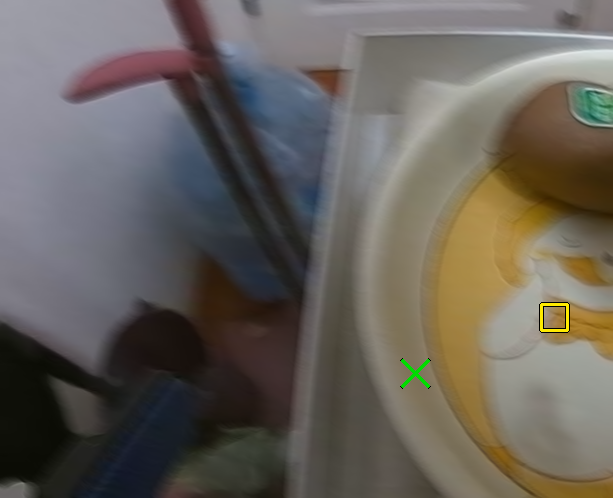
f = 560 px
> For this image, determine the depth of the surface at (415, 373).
6.0 inches
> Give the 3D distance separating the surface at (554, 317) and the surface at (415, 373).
2.2 inches
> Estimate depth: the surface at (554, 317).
6.7 inches
